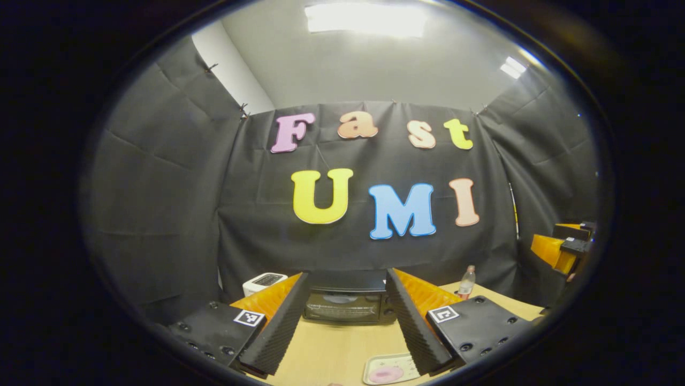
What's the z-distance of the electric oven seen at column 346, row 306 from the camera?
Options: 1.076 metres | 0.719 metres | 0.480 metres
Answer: 0.480 metres
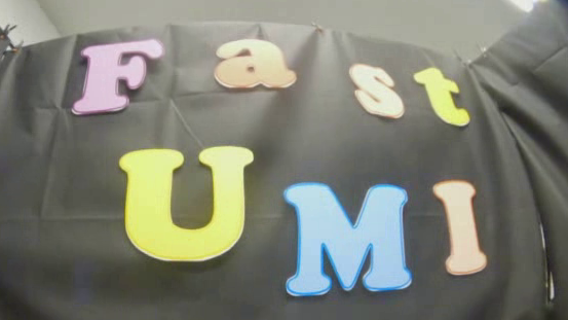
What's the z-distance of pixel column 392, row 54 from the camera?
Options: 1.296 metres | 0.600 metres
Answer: 1.296 metres
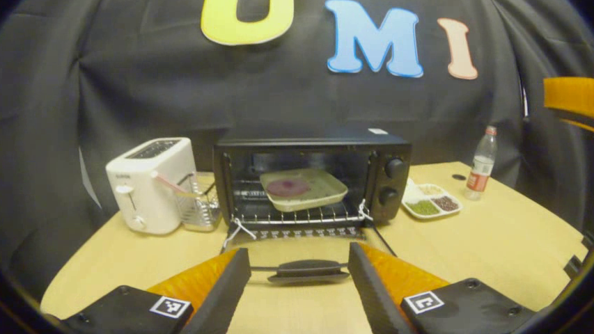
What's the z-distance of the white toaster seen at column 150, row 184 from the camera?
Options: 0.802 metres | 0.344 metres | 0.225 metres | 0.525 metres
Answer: 0.344 metres
